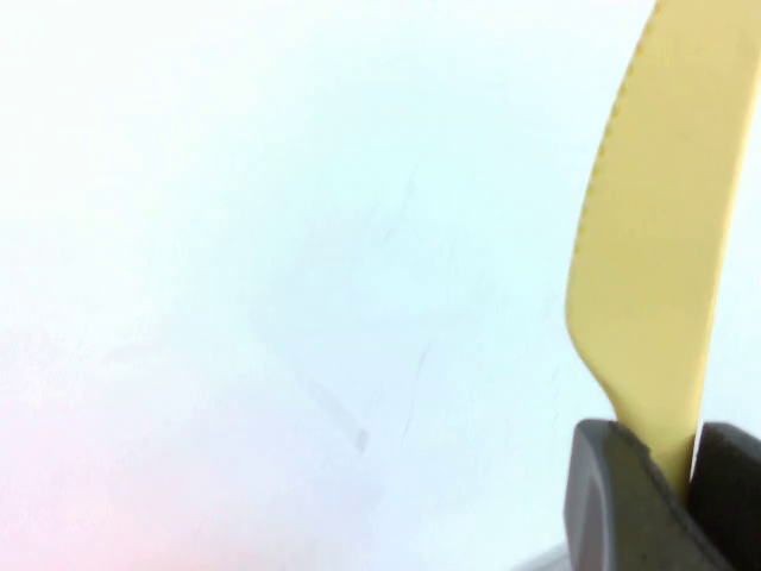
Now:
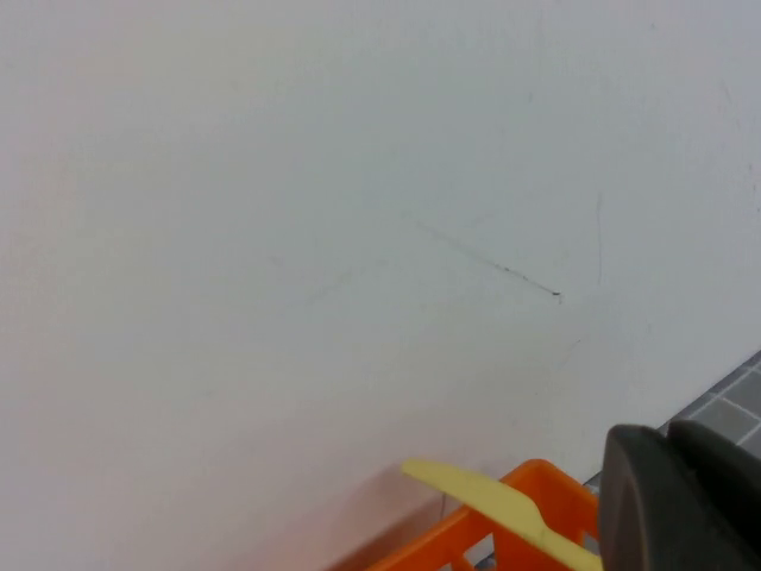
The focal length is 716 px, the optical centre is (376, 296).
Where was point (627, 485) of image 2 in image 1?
on the gripper
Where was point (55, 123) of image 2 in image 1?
out of view
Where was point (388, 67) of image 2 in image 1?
[278, 148]
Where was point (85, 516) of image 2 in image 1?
out of view
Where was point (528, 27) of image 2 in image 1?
[409, 166]
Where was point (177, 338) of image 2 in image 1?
out of view
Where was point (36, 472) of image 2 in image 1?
out of view
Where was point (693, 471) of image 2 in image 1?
on the gripper
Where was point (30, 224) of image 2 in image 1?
out of view
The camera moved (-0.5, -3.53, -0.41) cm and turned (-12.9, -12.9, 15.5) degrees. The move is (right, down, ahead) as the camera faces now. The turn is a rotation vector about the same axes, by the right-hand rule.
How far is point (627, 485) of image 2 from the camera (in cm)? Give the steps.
In image 1: it moves with the camera, so can't triangulate
Estimated depth ≈ 9.7 cm
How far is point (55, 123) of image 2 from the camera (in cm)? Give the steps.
In image 1: out of view, so can't triangulate
Estimated depth ≈ 25.4 cm
